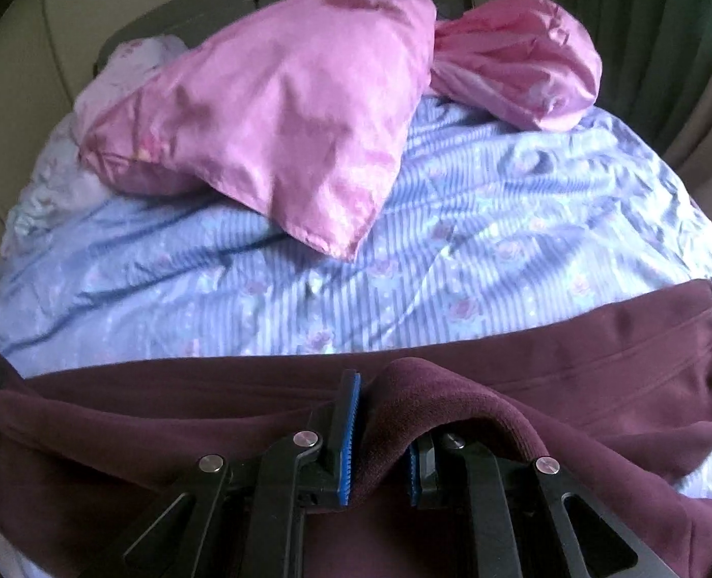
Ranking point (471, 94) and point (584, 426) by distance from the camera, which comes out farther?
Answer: point (471, 94)
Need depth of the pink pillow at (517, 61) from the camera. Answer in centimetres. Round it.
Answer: about 29 centimetres
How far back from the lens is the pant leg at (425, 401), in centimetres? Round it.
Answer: about 8 centimetres
